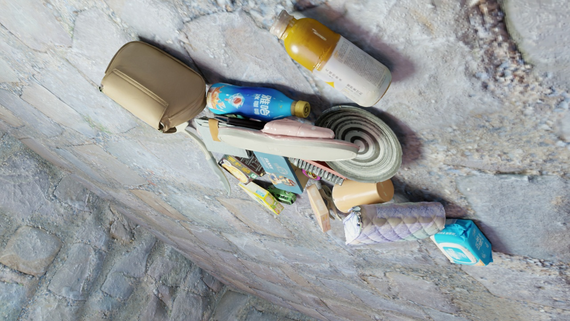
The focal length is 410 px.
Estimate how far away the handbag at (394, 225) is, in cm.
87.7
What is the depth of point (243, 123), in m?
0.84
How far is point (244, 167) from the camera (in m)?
1.08
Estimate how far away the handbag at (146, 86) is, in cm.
84.0
